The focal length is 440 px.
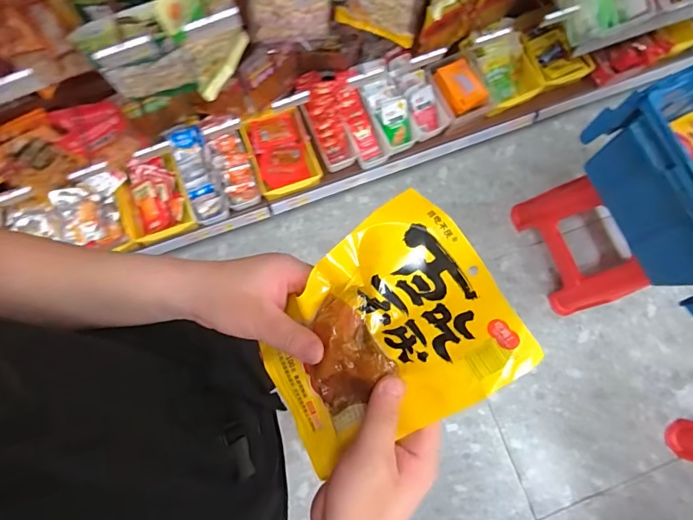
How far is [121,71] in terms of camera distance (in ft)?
2.65

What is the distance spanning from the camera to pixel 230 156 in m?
1.25

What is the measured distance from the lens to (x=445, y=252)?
0.33 meters

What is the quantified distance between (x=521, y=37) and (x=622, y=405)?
1.23 metres

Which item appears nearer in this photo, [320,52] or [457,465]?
[320,52]

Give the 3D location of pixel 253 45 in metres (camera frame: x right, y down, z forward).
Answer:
(-0.207, -0.475, 0.969)

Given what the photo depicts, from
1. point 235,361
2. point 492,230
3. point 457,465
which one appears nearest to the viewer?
point 235,361

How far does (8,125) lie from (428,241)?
42.61 inches

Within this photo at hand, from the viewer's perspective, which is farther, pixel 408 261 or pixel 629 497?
pixel 629 497

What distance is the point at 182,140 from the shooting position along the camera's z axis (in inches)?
47.89

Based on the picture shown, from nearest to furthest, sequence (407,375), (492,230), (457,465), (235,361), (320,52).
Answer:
(407,375), (235,361), (320,52), (457,465), (492,230)

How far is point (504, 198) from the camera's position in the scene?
153.7 centimetres

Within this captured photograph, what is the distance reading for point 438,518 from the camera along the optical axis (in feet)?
4.50

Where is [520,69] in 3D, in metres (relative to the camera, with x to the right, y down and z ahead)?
(0.548, -0.599, 1.380)

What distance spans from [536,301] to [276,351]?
1341 mm

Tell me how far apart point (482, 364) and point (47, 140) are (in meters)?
1.13

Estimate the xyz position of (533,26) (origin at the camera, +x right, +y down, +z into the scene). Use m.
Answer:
(0.621, -0.779, 1.460)

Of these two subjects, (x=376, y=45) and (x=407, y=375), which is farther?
(x=376, y=45)

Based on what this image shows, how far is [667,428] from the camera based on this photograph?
1.44 m

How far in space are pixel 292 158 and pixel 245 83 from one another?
241mm

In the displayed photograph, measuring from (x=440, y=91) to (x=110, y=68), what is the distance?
917mm

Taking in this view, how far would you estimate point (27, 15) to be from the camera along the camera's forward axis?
0.75 m

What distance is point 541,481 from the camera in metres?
1.39
